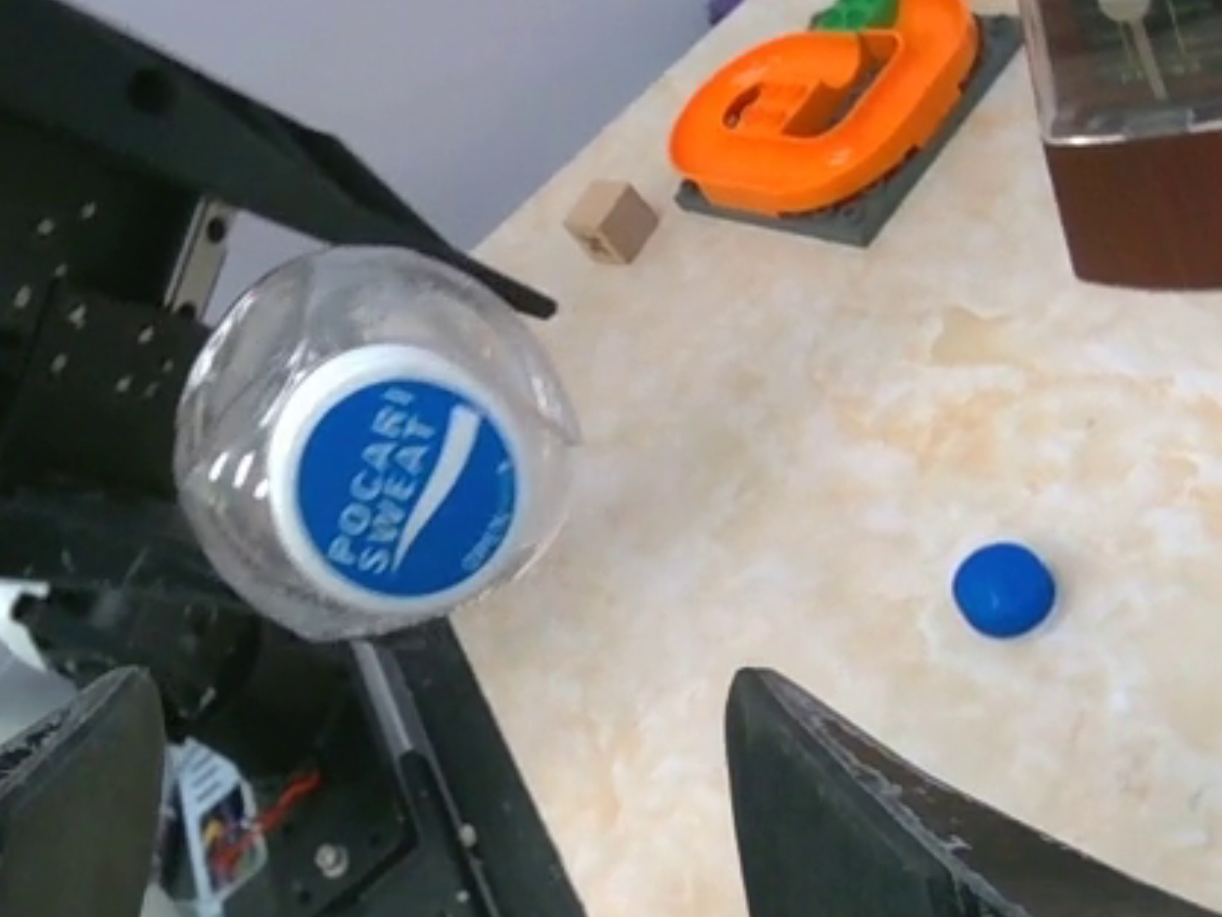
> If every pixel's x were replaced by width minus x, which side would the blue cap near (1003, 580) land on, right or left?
Left
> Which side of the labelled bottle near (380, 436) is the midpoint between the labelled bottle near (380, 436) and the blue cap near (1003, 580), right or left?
Right
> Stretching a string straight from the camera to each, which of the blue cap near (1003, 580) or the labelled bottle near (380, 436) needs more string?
The blue cap
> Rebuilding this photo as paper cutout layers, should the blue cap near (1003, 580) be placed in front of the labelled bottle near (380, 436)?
No
